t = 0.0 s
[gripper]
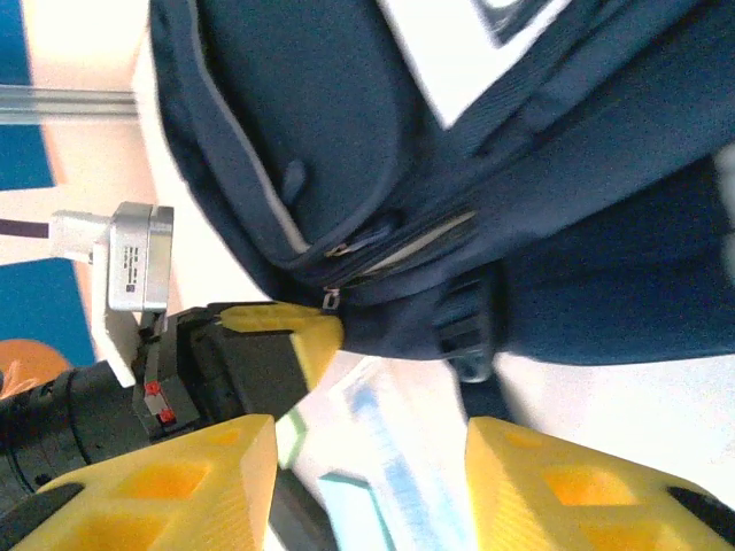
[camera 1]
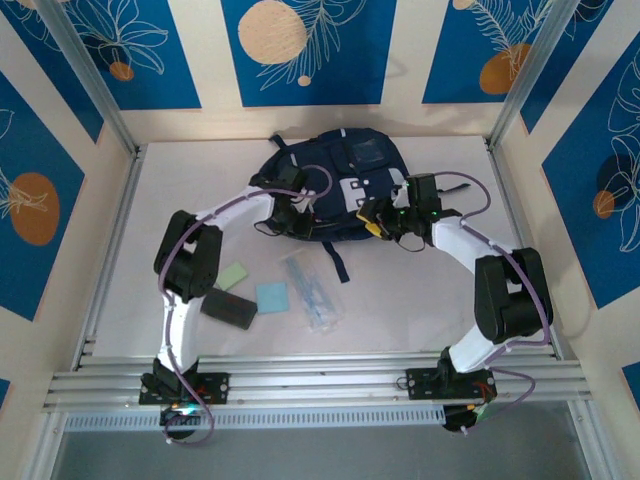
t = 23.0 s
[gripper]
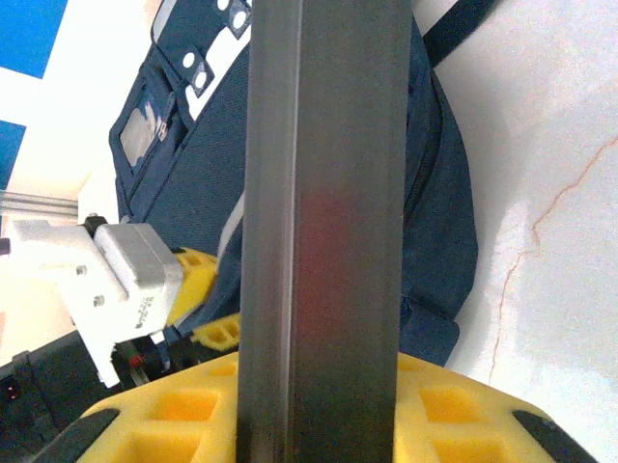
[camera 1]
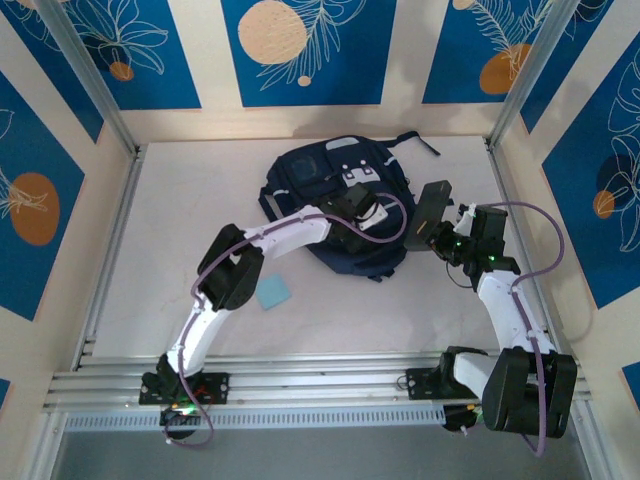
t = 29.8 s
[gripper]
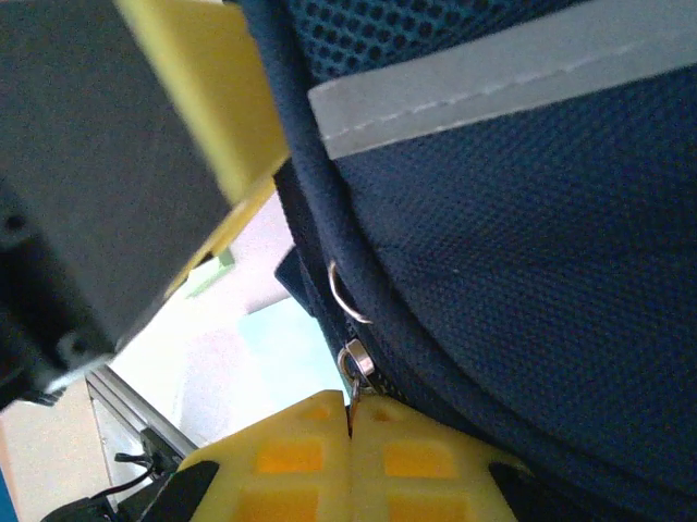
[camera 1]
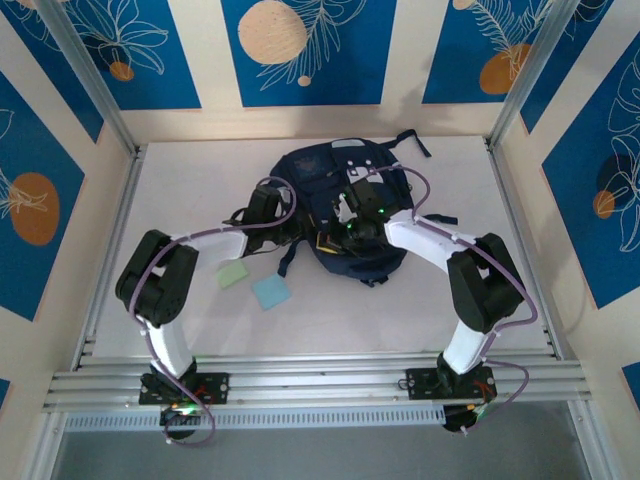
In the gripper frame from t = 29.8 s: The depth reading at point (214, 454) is 6.5 cm.
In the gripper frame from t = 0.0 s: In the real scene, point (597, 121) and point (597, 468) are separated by 8.3 cm, point to point.
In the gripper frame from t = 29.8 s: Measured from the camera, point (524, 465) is 6.6 cm away.
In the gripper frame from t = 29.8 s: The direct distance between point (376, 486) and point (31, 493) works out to 80.1 cm.
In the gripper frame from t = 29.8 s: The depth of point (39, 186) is 6.9 cm.
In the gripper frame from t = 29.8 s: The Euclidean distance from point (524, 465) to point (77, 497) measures 84.4 cm.
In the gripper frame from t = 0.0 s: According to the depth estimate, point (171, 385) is 18.3 cm from the camera.
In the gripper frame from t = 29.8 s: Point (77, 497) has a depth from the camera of 68.2 cm.
